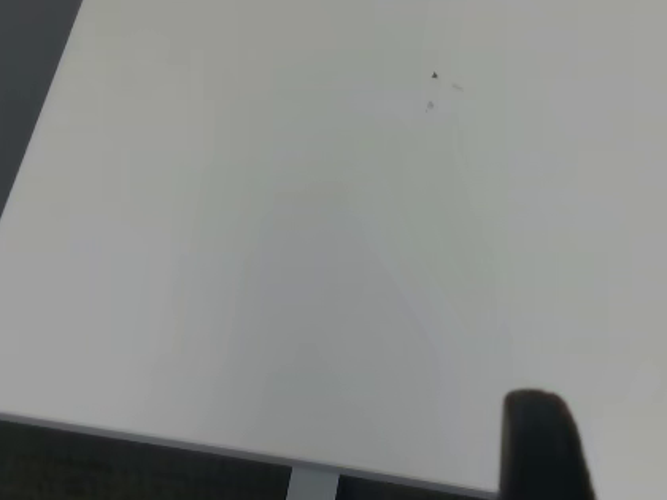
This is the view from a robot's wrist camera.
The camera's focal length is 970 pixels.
Estimate how far from the lens pixel (x=34, y=69) is.
Answer:
about 111.9 centimeters
Need depth of pixel (x=578, y=315) from the camera.
Answer:
about 49.6 centimeters
Can you see whether pixel (x=167, y=440) or pixel (x=542, y=8) is farther from the camera?
Answer:
pixel (x=542, y=8)
please estimate depth for pixel (x=513, y=321)
Answer:
about 49.7 centimeters
How far back from the lens is pixel (x=27, y=326)?
Answer:
about 51.0 centimeters
